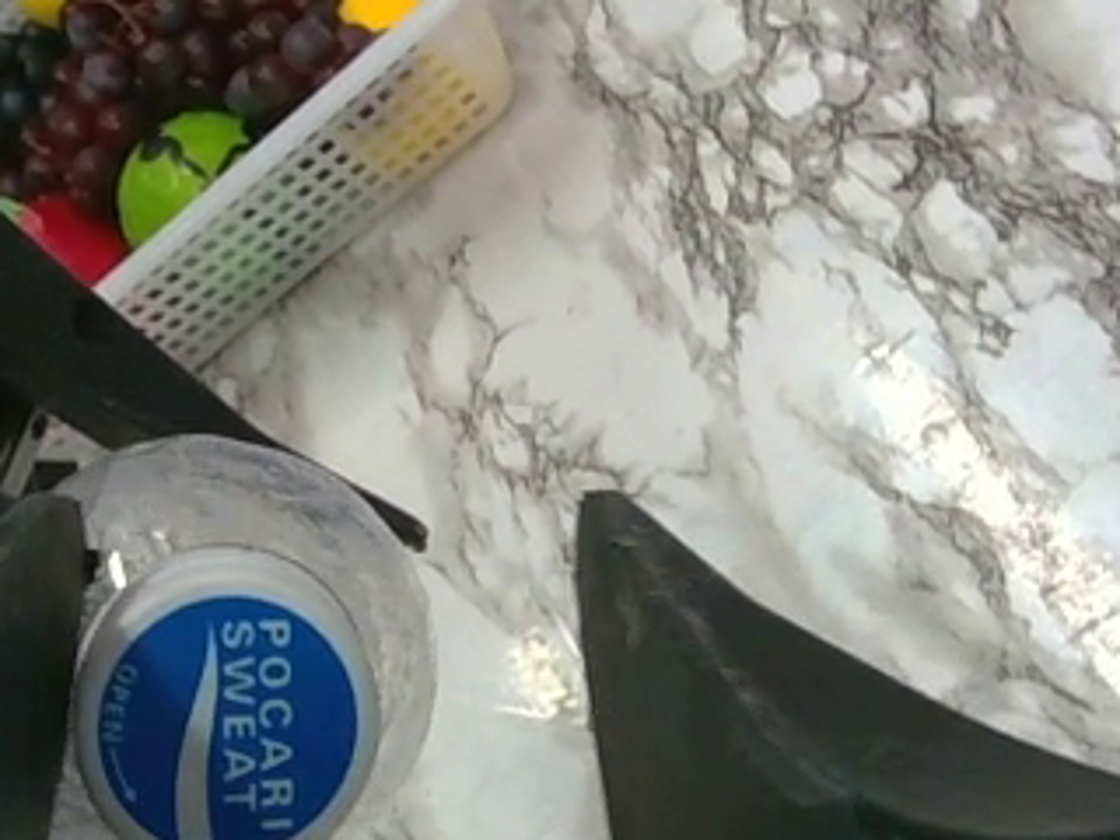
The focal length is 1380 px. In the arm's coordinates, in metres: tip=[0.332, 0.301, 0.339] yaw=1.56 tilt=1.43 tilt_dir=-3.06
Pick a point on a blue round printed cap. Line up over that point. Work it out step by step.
Blue round printed cap: pixel (225, 715)
Going straight down, the gripper lands at: (351, 539)
Gap right in the picture ~ -0.005 m
Gap up in the picture ~ -0.022 m
Picture right, in the arm's axes = (cos(yaw), sin(yaw)) = (cos(1.56), sin(1.56)) = (0.011, 1.000)
Picture up, in the arm's axes = (-sin(yaw), cos(yaw)) = (-1.000, 0.011)
Move = gap right * picture right + gap up * picture up = -0.005 * (0.011, 1.000) + (-0.022) * (-1.000, 0.011) = (0.022, -0.005) m
New position = tip + move = (0.332, 0.301) + (0.022, -0.005) = (0.354, 0.296) m
Distance to move = sqrt(0.022**2 + (-0.005)**2) = 0.023 m
Lined up already (within 0.02 m)? 0.023 >= 0.02, so no
